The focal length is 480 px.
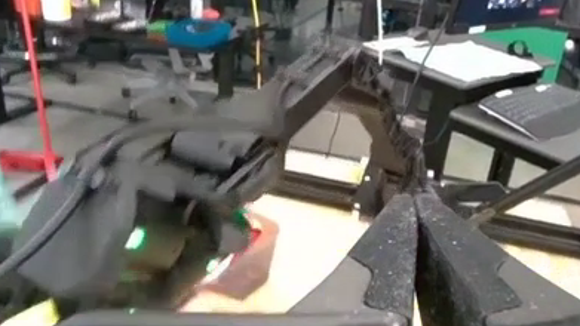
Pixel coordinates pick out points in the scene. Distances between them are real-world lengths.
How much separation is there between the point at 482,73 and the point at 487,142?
0.22 m

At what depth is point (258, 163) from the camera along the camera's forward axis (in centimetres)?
34.4

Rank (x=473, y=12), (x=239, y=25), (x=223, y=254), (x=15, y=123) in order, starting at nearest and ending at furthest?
(x=223, y=254)
(x=473, y=12)
(x=239, y=25)
(x=15, y=123)

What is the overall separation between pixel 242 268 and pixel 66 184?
0.37 m

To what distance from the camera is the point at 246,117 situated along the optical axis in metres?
0.37

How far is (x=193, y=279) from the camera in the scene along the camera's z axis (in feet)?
1.08

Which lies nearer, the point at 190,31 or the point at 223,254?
the point at 223,254

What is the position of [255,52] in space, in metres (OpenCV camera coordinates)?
(-0.173, -0.586, 2.563)

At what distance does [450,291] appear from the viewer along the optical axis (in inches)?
2.85

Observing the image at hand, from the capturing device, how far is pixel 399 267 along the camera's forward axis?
7.1 cm

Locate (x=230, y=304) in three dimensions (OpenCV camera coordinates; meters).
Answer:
(-0.072, 0.179, 0.642)

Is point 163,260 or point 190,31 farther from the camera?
point 190,31

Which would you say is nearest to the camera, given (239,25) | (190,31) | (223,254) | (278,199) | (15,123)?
(223,254)

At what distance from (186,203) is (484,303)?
267 mm

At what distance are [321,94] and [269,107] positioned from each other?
0.194 ft

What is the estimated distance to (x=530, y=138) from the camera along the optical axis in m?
1.06

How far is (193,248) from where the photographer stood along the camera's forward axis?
0.32 metres

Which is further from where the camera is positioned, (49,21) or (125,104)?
(125,104)

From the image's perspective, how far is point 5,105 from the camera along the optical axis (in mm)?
3068

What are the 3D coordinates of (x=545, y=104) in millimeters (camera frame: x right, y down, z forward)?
(691, -157, 1208)

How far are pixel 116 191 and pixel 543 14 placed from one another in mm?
1389

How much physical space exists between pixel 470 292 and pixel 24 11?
2.46 meters

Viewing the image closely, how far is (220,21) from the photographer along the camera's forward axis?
2310mm
